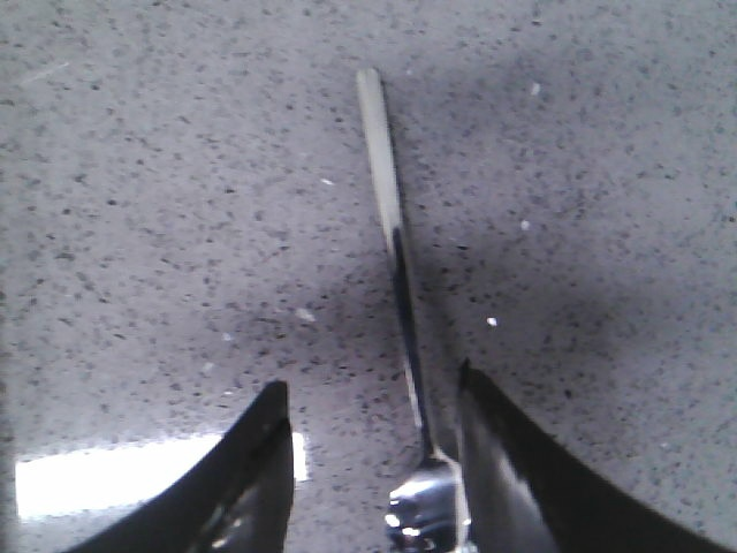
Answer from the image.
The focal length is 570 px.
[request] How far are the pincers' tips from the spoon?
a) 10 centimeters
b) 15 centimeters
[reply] a
